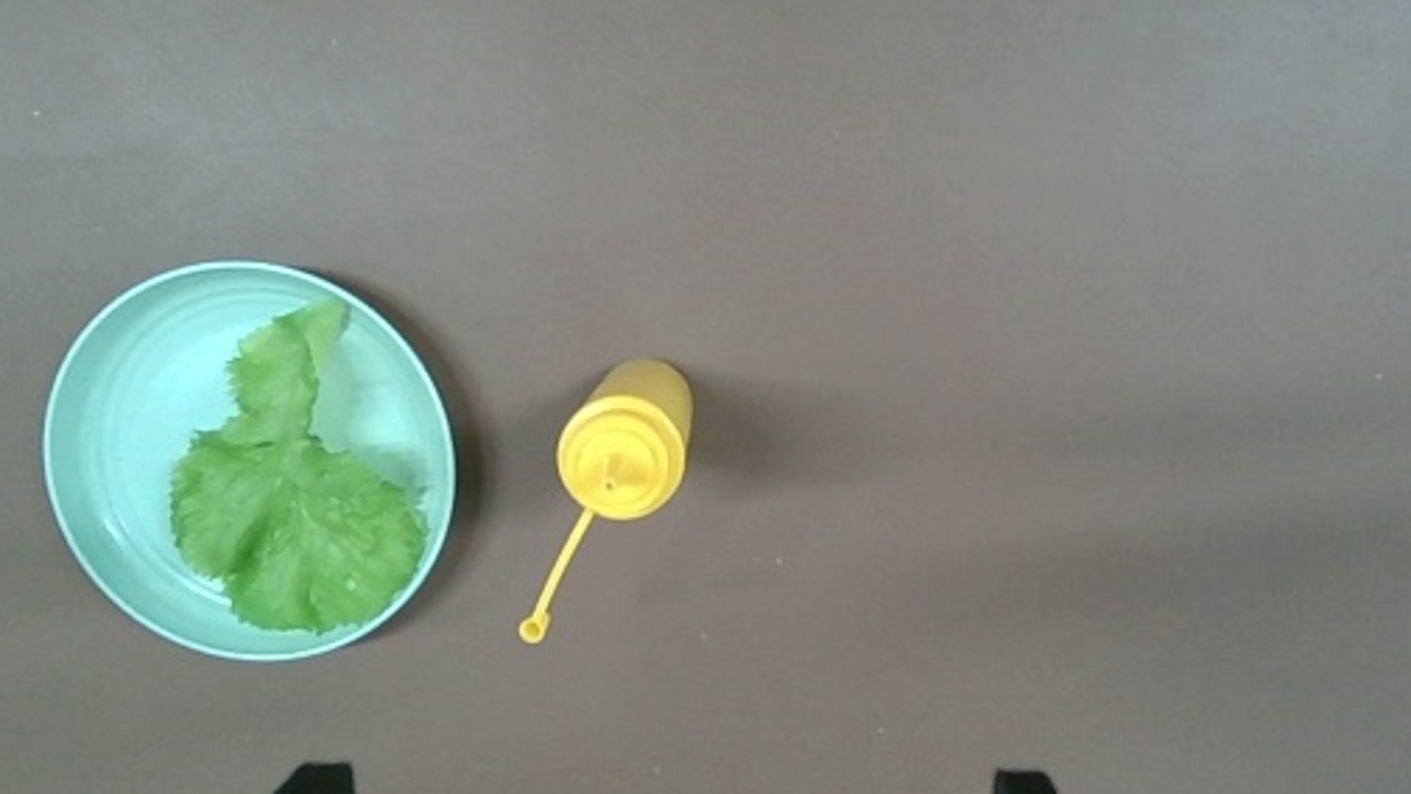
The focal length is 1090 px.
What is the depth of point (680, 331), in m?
0.540
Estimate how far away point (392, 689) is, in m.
0.570
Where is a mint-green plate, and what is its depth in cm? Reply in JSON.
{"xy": [121, 387], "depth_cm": 53.1}
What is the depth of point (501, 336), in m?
0.540
